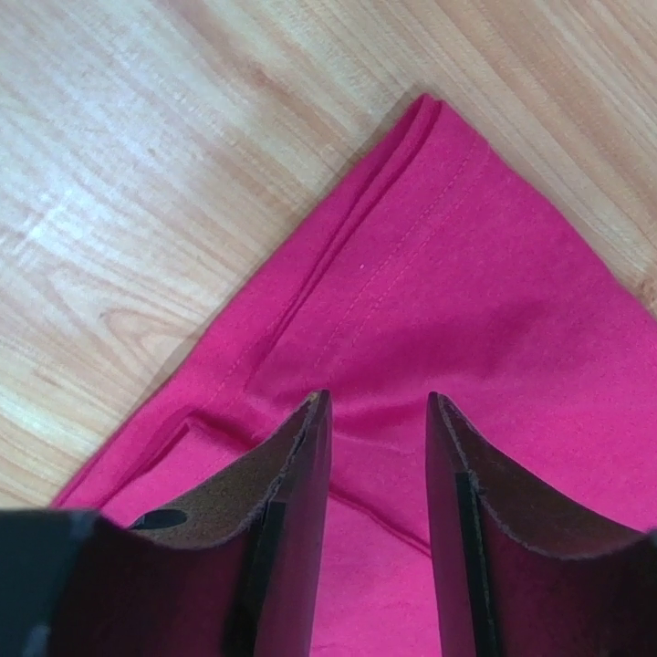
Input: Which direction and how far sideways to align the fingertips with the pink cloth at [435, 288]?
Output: right: 1.8 centimeters
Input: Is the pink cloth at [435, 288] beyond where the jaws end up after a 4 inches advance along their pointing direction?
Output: no
